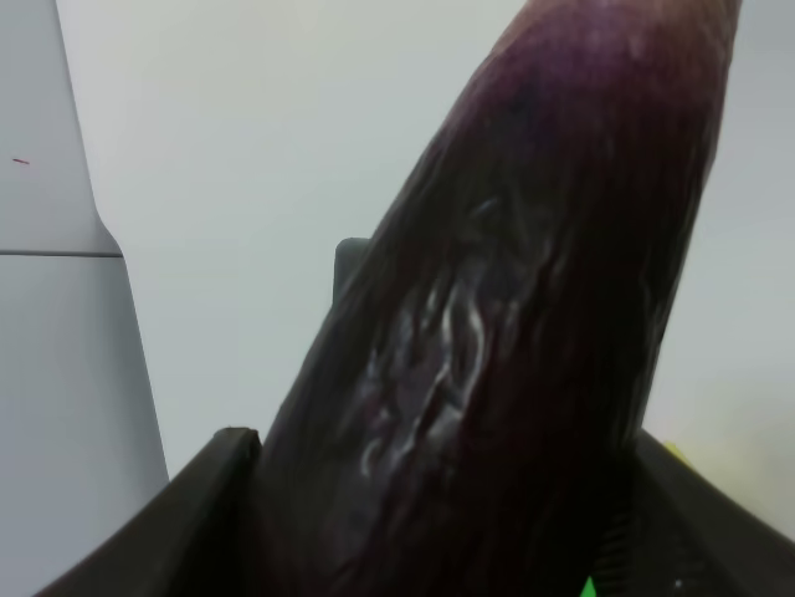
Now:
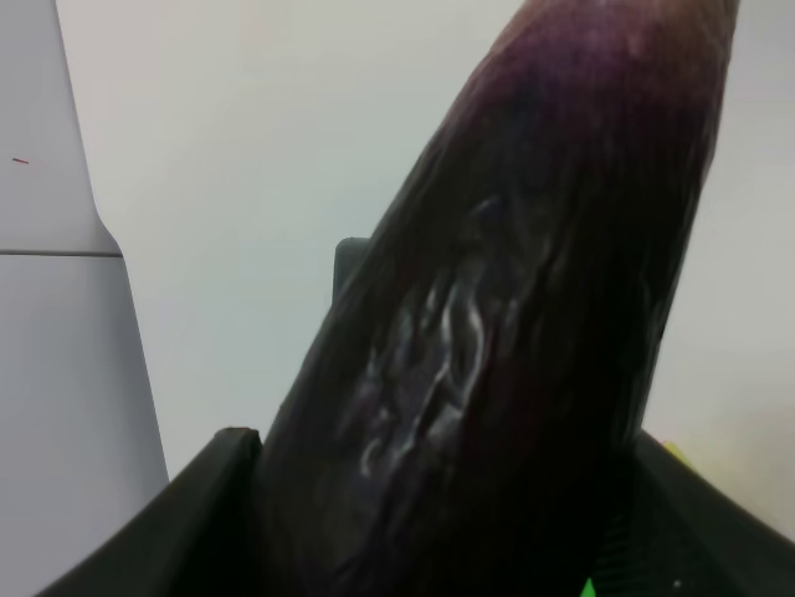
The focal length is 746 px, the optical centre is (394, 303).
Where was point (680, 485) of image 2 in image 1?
on the gripper
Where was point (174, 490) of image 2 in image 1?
on the gripper
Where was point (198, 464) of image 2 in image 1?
on the gripper
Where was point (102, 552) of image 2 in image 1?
on the gripper
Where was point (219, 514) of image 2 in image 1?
on the gripper
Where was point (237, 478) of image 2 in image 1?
on the gripper
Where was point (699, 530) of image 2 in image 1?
on the gripper
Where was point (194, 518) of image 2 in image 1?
on the gripper
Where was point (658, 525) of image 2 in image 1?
on the gripper
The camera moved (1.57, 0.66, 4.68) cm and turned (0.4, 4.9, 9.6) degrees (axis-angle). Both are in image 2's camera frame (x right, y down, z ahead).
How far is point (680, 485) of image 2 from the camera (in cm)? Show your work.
Same point in image 1: it moves with the camera, so can't triangulate
Estimated depth: about 9.3 cm
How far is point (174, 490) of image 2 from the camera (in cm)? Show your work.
Same point in image 1: it moves with the camera, so can't triangulate
Estimated depth: about 9.6 cm
